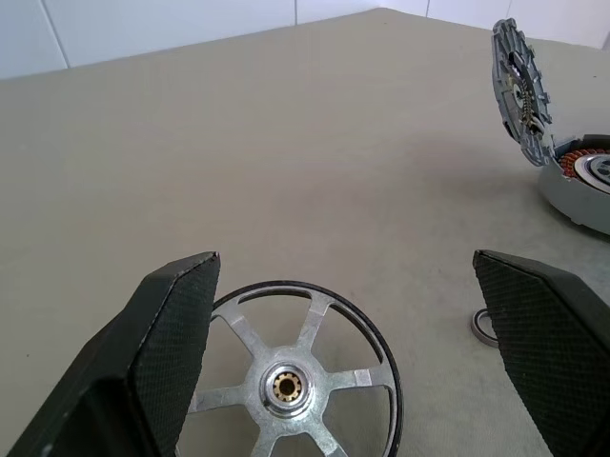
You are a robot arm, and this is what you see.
Depth of the point at (504,71) from the viewer?

17.8 cm.

Estimate the camera's range to the spoked rotor seen at (296,376).

9.9 cm.

I'm trying to tell which is farther from the camera, the point at (537,320) or the point at (435,311).

The point at (435,311).

Farther one, the point at (468,236) or the point at (390,439)?

The point at (468,236).

How far off is the point at (322,208) from the spoked rotor seen at (296,376)?

11.7 cm.

Tell me how far into the scene the point at (322,208) sits, measured from the camera.

20.4 cm.

